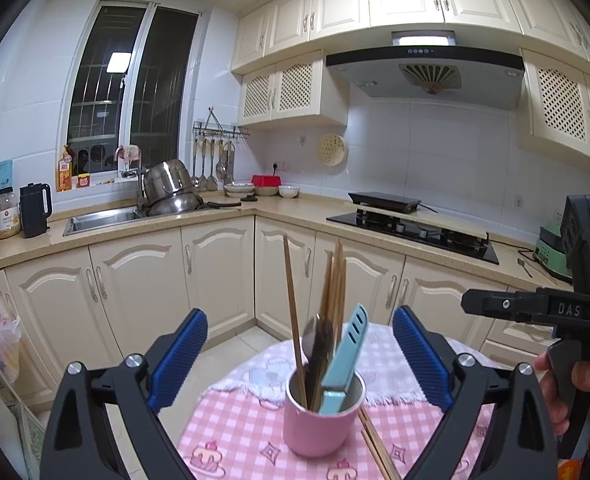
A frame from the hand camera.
The spot at (147, 181) sits 1.083 meters from the camera.
From where the picture was taken, the spot at (469, 416) is about 0.040 meters away.
The spot at (172, 121) sits 1.366 meters from the camera.
Of the spot at (353, 214) and the spot at (379, 283), the one sitting further away is the spot at (353, 214).
The spot at (276, 235) sits 1.207 meters from the camera.
